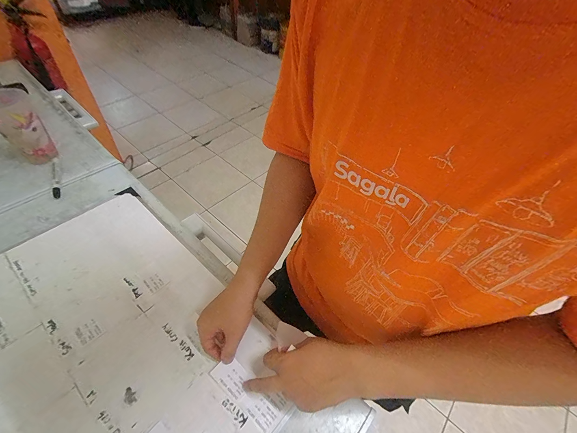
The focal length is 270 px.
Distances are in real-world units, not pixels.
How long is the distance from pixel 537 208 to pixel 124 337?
0.551 m

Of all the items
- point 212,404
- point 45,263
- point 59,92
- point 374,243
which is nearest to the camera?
point 374,243

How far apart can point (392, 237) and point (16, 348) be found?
579 mm

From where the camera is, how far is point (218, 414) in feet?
1.277

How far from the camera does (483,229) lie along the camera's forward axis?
0.192 m

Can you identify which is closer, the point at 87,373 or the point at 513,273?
the point at 513,273

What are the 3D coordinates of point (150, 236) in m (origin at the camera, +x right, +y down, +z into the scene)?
(-0.299, 0.043, 0.573)

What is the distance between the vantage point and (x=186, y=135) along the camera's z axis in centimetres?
229.6

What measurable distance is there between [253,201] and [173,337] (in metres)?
1.493

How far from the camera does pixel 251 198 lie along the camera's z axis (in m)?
1.908

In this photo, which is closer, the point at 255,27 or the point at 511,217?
the point at 511,217

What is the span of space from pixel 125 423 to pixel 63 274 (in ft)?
0.975

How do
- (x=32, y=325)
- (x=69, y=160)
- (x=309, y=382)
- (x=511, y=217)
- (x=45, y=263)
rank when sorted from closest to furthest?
(x=511, y=217) → (x=309, y=382) → (x=32, y=325) → (x=45, y=263) → (x=69, y=160)

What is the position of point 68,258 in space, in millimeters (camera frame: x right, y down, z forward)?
(-436, 82, 525)

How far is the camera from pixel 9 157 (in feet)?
2.383

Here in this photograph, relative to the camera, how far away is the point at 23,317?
0.449 m

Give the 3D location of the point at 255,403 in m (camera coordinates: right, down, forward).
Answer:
(-0.050, 0.283, 0.401)

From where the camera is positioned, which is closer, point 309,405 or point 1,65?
point 309,405

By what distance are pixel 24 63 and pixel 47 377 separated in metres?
1.408

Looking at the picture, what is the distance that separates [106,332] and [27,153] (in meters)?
0.527

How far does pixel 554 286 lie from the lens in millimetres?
183

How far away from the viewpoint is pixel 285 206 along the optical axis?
1.443 ft

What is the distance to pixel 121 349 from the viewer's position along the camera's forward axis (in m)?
0.431
